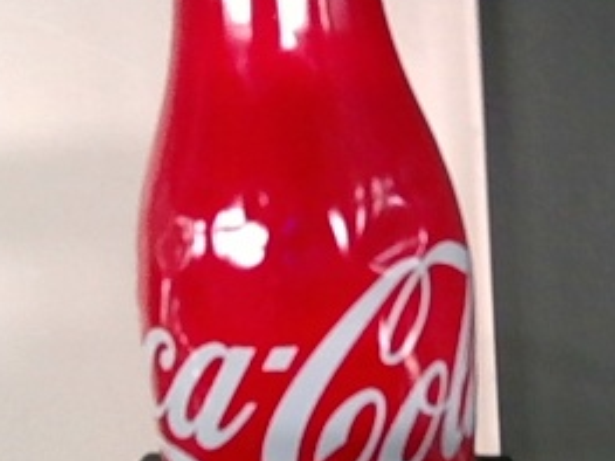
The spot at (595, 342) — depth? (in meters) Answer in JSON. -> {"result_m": 0.269}
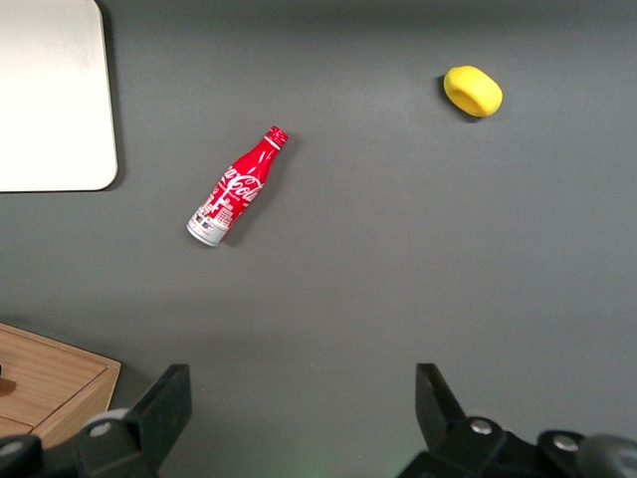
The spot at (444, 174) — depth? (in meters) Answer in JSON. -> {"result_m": 0.574}
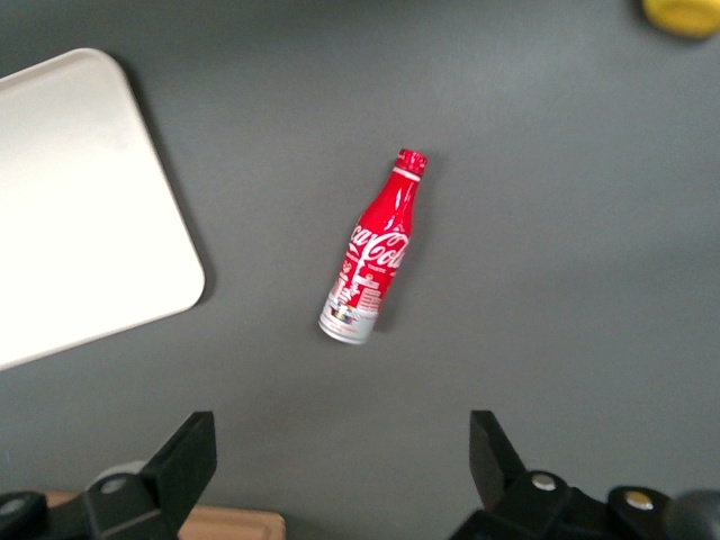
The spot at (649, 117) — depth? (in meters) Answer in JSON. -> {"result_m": 0.409}
